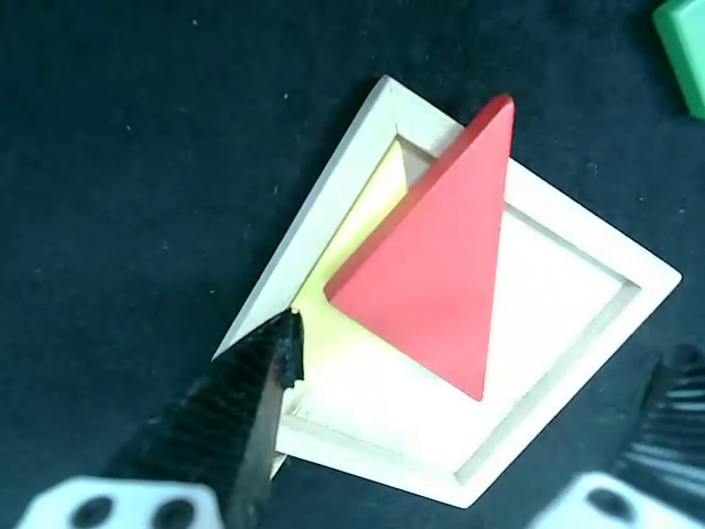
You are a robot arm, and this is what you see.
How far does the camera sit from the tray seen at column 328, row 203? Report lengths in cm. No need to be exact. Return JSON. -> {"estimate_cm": 13}
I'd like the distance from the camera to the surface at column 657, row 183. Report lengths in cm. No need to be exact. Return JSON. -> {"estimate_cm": 17}
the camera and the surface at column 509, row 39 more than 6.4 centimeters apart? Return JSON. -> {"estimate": true}
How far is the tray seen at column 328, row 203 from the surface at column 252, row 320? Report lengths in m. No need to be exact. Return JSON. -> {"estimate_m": 0.04}
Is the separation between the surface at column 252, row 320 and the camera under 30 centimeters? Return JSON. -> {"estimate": true}
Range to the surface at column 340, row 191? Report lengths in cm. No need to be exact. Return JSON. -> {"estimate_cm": 13}
